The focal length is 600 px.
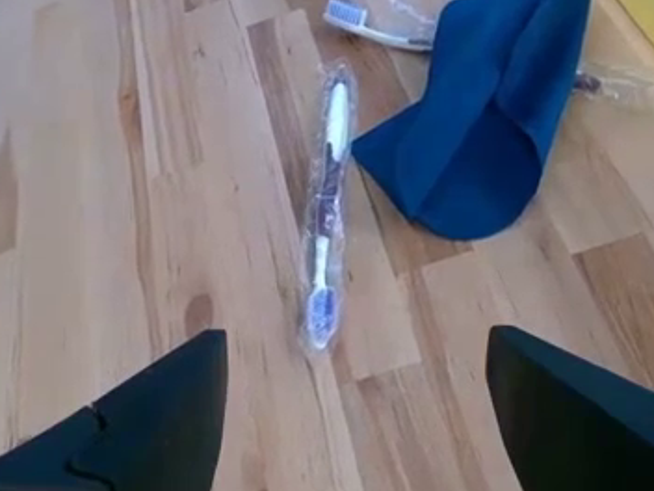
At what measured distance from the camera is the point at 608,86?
354mm

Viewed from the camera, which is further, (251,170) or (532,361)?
(251,170)

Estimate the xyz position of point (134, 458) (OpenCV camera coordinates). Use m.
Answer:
(-0.020, 0.022, 0.062)

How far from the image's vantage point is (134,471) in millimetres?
62

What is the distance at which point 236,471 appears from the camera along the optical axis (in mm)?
290

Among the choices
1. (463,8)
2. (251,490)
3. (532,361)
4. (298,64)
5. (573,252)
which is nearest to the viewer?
(532,361)

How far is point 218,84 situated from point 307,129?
8.3cm

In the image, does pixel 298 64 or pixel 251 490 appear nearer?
pixel 251 490

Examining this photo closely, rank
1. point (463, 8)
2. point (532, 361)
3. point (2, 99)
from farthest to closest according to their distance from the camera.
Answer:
1. point (2, 99)
2. point (463, 8)
3. point (532, 361)

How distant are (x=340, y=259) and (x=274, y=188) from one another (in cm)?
6.7

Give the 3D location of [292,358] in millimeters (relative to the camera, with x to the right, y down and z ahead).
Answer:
(-18, 58, 312)

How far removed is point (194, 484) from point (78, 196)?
0.353 m

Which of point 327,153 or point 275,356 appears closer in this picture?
point 275,356

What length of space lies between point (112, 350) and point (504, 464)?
21.4 centimetres

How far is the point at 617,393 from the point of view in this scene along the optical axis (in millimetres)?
77

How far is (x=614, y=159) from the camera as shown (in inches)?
13.05

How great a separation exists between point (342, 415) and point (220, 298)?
9.7cm

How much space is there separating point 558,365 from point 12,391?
332 millimetres

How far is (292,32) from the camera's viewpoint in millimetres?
432

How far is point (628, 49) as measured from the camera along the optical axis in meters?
0.365

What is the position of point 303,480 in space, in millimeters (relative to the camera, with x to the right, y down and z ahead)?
(-11, 110, 282)

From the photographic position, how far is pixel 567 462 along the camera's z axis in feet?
0.263

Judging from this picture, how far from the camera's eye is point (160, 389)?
0.253 feet
